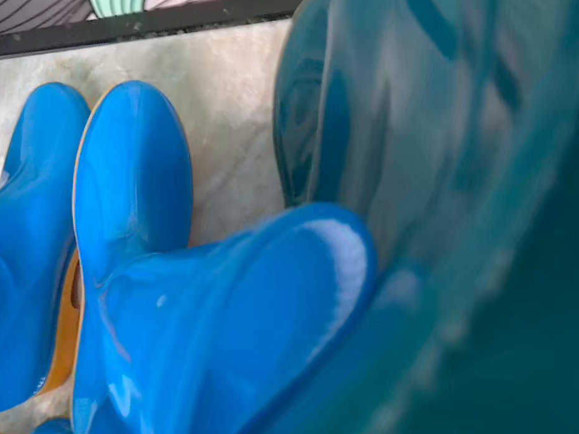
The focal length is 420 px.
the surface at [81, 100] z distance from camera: 328 mm.
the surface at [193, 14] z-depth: 379 mm.
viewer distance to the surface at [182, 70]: 355 mm.
